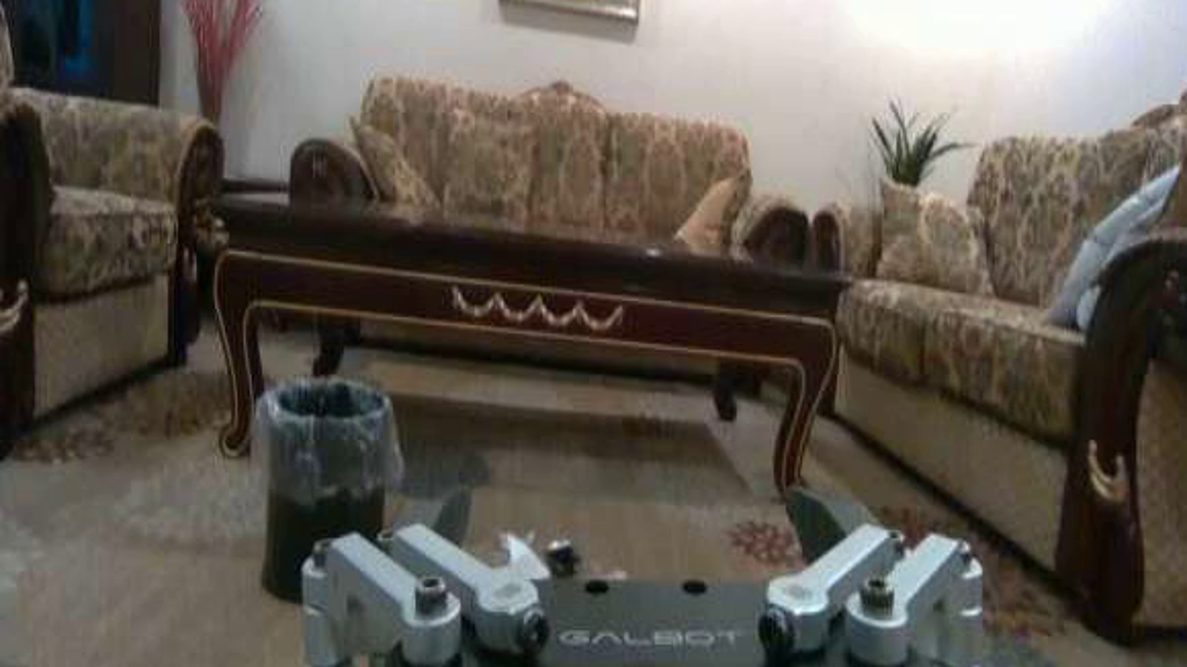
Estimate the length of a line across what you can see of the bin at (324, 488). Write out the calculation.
Real size ~ 22.1 cm
Edge pixels: (266, 490), (395, 486)
Size in pixels = sqrt((395 - 266)**2 + (490 - 486)**2) = 129 px
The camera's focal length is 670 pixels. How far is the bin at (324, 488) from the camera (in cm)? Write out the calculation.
Distance from the camera = focal length * real size / size in pixels = 670 * 22.1 / 129 = 114.8 cm
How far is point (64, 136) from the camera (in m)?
2.120
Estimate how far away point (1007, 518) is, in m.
1.661
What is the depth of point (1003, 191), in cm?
255.1
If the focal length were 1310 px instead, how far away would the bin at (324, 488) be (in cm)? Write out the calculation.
Distance from the camera = focal length * real size / size in pixels = 1310 * 22.1 / 129 = 224.4 cm
